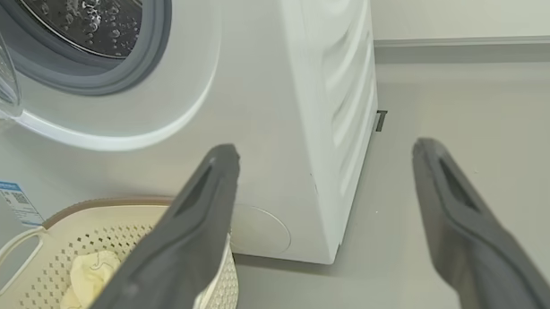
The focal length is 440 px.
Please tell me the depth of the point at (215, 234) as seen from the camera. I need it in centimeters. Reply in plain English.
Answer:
The z-distance from the camera to the point at (215, 234) is 9.7 cm.
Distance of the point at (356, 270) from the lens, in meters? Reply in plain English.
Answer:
The point at (356, 270) is at a depth of 0.665 m.
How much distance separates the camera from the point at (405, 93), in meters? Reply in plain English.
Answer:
Along the camera's viewing axis, the point at (405, 93) is 1.005 m out.
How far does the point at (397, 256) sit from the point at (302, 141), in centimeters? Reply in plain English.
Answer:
A string stretched from the point at (302, 141) to the point at (397, 256) would measure 27.3 cm.
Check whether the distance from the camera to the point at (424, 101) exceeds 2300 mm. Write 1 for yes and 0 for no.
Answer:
0
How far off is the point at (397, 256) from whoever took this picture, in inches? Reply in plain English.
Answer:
In this image, the depth of the point at (397, 256) is roughly 26.2 in.
